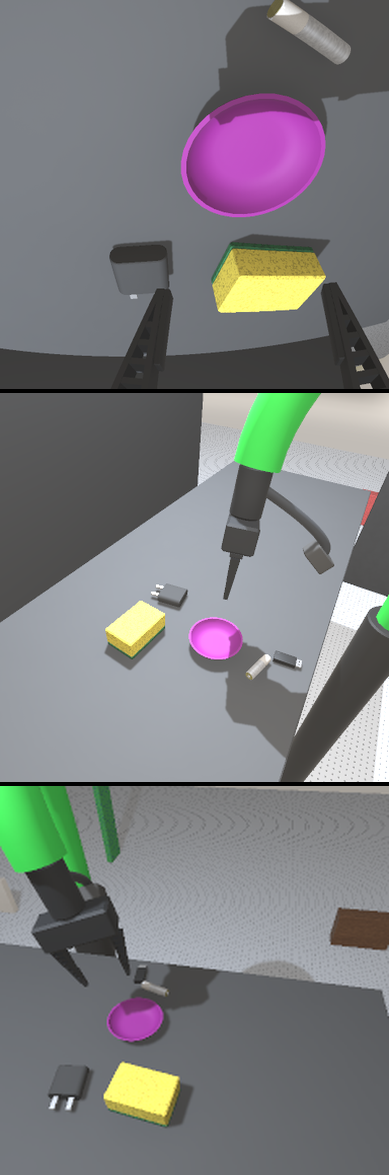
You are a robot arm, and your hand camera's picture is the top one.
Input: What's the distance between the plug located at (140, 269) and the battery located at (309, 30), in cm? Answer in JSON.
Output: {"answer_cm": 19.9}
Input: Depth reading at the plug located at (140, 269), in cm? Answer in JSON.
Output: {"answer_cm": 24.0}
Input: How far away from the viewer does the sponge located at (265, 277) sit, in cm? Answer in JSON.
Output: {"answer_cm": 23.9}
